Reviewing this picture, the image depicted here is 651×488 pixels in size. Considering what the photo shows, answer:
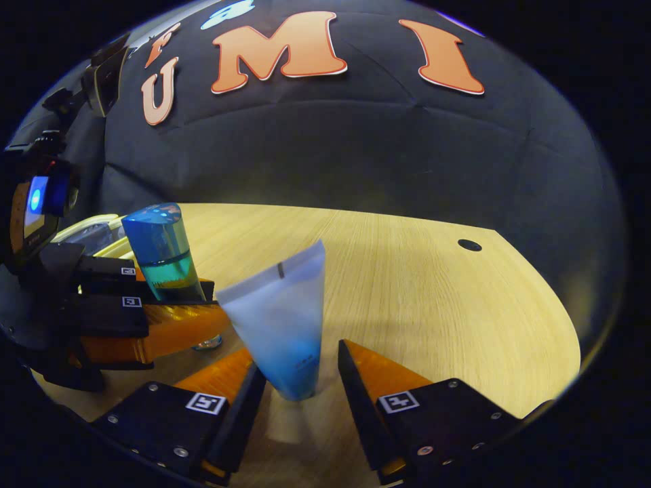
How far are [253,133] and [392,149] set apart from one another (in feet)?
1.04

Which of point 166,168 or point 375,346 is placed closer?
point 375,346

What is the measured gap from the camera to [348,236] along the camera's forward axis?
0.38 meters

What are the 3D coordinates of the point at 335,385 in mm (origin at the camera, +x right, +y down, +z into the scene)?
(11, 116, 128)

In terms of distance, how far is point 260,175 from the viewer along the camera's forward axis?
503mm

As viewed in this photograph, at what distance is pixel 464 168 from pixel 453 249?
0.694ft

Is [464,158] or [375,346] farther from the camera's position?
[464,158]

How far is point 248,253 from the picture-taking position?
1.033 feet

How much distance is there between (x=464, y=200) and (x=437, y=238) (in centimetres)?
15.6

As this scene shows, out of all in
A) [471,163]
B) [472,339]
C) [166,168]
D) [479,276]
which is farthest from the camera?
[166,168]

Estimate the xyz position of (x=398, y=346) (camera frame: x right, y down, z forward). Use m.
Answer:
(0.067, 0.100, 0.164)

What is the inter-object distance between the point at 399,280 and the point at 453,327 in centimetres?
9.4

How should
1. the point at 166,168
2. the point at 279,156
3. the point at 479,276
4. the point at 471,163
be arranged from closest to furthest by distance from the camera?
1. the point at 479,276
2. the point at 471,163
3. the point at 279,156
4. the point at 166,168

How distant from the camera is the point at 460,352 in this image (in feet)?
0.49

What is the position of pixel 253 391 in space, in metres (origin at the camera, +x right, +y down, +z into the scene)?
(-0.034, 0.087, 0.083)

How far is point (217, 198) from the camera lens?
1.898ft

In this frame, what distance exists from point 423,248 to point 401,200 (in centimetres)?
17.7

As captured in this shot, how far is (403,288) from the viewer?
23.9 cm

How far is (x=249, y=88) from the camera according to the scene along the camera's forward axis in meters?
0.36

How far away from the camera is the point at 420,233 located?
392 mm

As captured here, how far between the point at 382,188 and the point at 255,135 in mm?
323

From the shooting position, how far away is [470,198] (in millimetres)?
407
